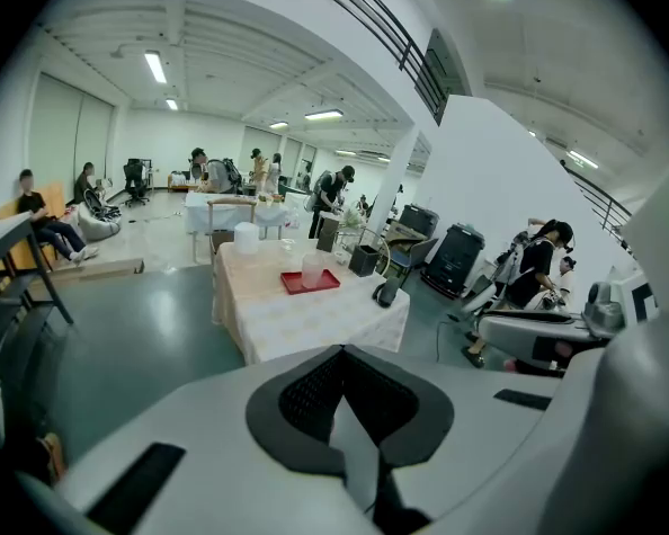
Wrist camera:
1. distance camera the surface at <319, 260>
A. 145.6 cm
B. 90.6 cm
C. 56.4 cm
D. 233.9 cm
C
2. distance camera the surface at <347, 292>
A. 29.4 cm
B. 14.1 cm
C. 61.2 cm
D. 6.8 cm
C
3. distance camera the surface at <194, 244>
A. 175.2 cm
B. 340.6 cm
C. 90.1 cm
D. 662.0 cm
A
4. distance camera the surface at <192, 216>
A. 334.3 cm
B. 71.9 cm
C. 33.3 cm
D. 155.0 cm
D
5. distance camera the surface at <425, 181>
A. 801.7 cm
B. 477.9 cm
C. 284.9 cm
C
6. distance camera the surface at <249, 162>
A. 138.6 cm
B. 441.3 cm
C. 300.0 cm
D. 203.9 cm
B
